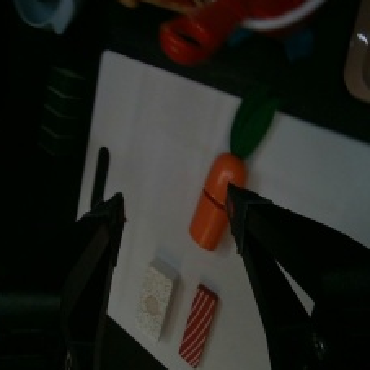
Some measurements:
Input: Distance, the white block at (157,289) to the toy carrot at (214,201) in mm? A rough figure will do. Digits only.
Output: 116
Input: Set the gripper width for the red block at (199,325): how wide is it in mm? A rough figure will do. Digits only.
Output: 26
Input: Looking at this photo, what's the depth of the white block at (157,289) in mm? A rough figure will do. Digits only.
Output: 312
